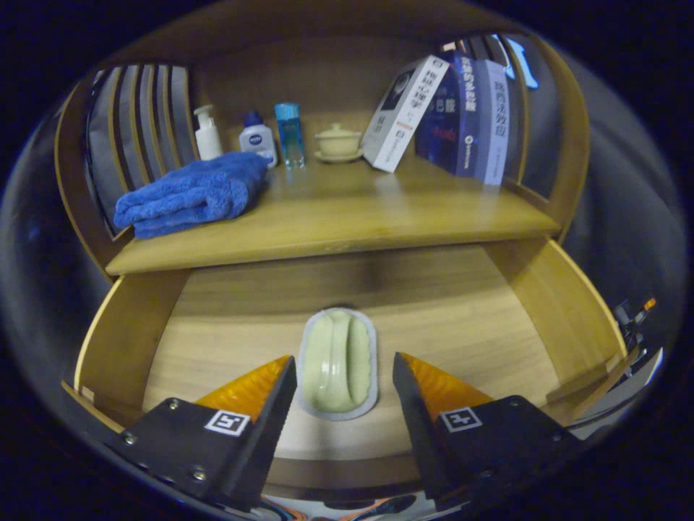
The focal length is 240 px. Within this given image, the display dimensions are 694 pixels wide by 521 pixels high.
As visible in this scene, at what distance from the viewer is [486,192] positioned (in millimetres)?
263

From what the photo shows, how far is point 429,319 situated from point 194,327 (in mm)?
291

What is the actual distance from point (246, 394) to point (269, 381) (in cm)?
1.7

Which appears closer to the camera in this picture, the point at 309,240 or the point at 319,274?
the point at 309,240

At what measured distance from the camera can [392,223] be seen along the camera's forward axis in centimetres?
19.4

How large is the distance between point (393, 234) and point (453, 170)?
0.23m

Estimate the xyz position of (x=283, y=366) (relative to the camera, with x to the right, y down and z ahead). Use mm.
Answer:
(-37, 71, 122)

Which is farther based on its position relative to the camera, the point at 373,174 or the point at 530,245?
the point at 373,174

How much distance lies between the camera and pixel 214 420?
2.21 inches

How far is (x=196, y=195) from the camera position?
0.18 meters

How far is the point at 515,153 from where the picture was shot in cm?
23.3

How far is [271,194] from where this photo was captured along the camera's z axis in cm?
27.1

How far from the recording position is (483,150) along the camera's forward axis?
26.6 cm

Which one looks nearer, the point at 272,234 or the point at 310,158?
the point at 272,234

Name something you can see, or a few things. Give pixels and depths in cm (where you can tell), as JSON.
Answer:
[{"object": "open drawer", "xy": [551, 318]}, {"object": "white pump bottle", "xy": [208, 134], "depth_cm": 30.9}, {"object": "folded blue towel", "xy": [193, 194], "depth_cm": 18.3}, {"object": "worktop", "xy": [341, 217], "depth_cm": 20.6}, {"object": "saucer", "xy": [340, 158], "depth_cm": 35.4}, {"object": "pale green oblong dish", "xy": [337, 364]}]

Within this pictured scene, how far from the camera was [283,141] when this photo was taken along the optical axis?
0.34m

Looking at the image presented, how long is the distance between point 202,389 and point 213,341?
7.1 cm

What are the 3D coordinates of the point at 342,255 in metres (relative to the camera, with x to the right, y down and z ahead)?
(-0.007, -0.009, 0.355)
